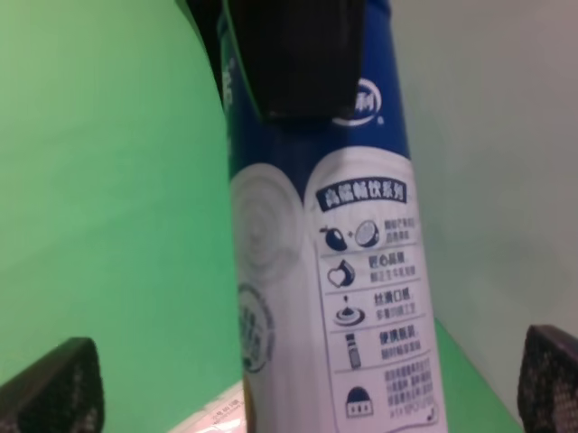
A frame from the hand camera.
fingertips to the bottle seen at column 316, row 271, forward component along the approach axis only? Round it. 1cm
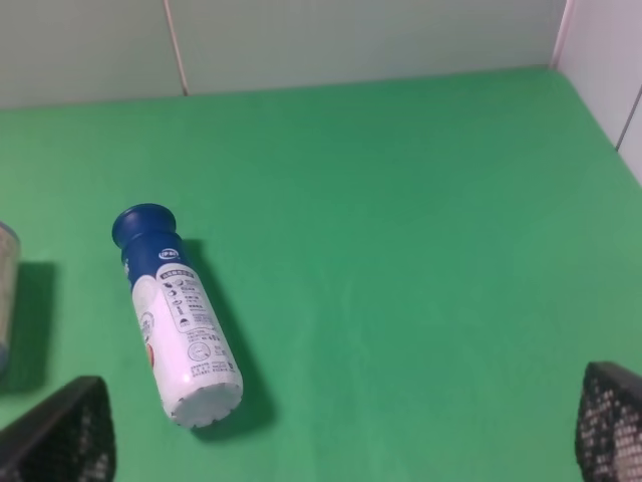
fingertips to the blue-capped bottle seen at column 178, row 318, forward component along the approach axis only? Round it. 25cm
